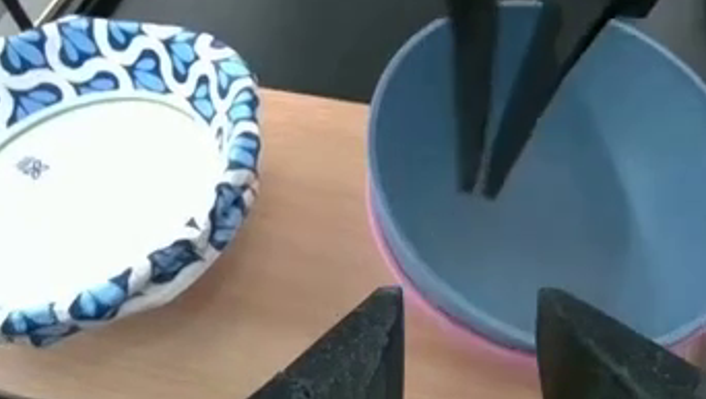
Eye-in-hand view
Operator: How far back from the lens is the surface at <273, 151>? Use centimeters. Reply in plain English.
Robot: It's about 37.2 centimeters away.
Operator: So is the surface at <108, 5> further from the camera than 110 centimeters, would you say?
Robot: No.
Operator: Report the depth value at the surface at <351, 3>. Use centimeters. Reply in plain English.
Robot: The depth is 49.9 centimeters.
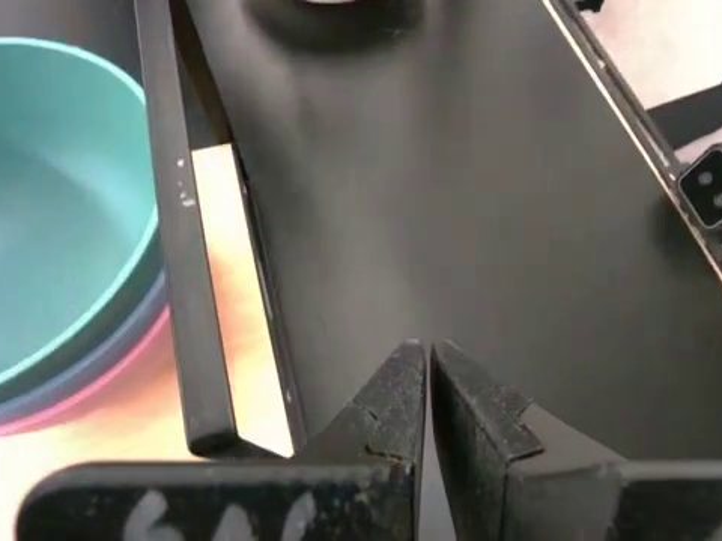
Operator: How far back from the lens is the surface at <626, 256>? Use centimeters. Reply in plain English.
Robot: It's about 32.4 centimeters away.
Operator: So is the surface at <382, 217> further from the camera than 70 centimeters, would you say?
Robot: No.
Operator: Report the depth value at the surface at <537, 181>. Use centimeters. Reply in plain English.
Robot: The depth is 35.0 centimeters.
